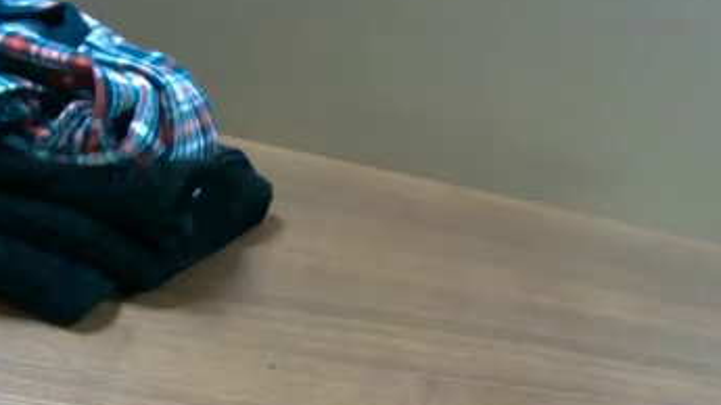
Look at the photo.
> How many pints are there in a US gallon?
Eight pints
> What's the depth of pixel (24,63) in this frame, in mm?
373
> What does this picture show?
It shows a small pile of fabric, checked on top and dark underneath, at the left side of a wood-grained surface.
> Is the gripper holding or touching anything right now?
No gripper is visible in the photo, so I can't see it holding or touching anything.
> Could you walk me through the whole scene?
On the left, a crumpled checked fabric in blue, white and red rests on top of dark folded cloth. They sit on a light brown, wood-grained surface that is otherwise mostly bare. Behind it is a plain greyish surface that looks like a wall.
